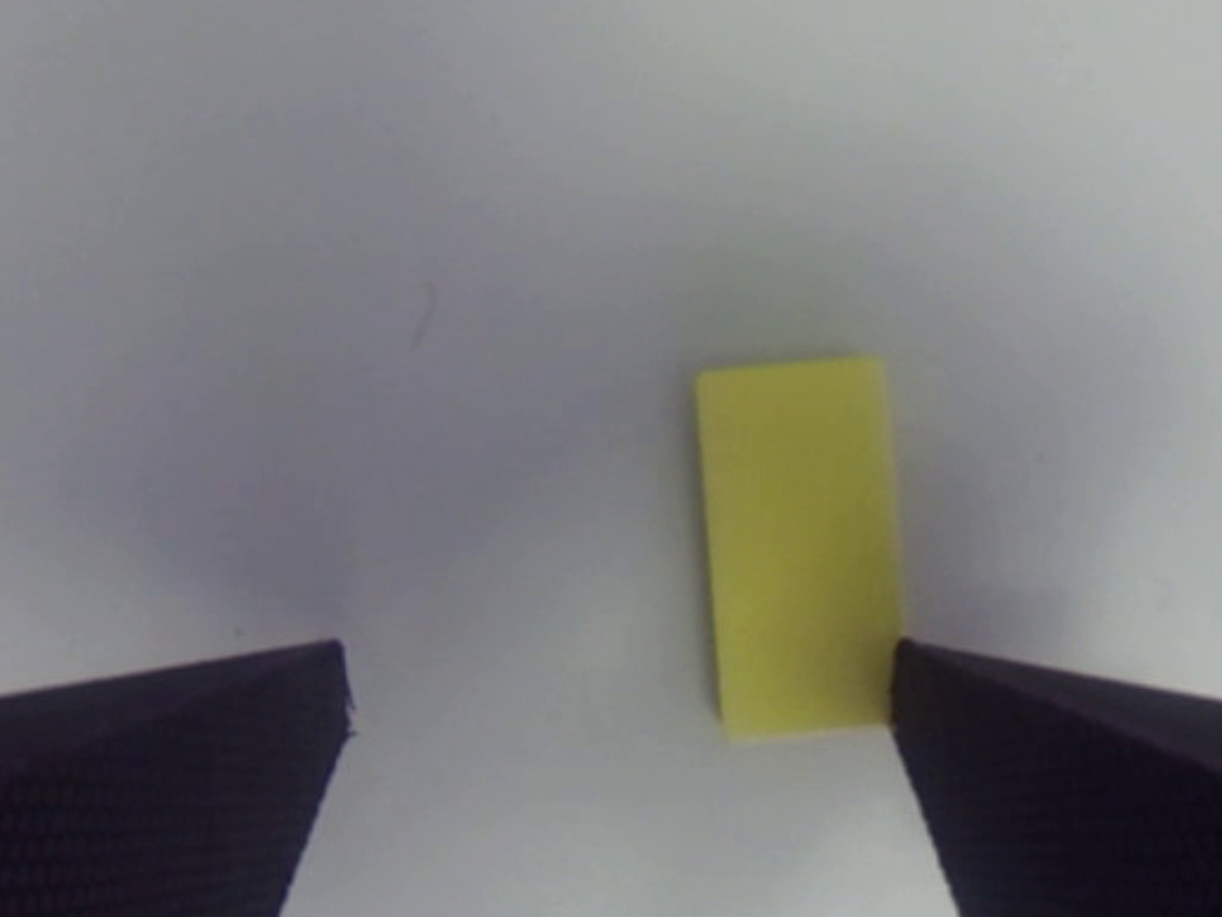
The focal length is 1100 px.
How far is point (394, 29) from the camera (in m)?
0.13
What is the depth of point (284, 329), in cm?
13.3
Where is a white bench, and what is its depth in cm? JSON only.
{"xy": [584, 63], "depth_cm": 13.0}
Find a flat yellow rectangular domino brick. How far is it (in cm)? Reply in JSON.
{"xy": [799, 537], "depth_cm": 11.7}
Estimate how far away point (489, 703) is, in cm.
12.6
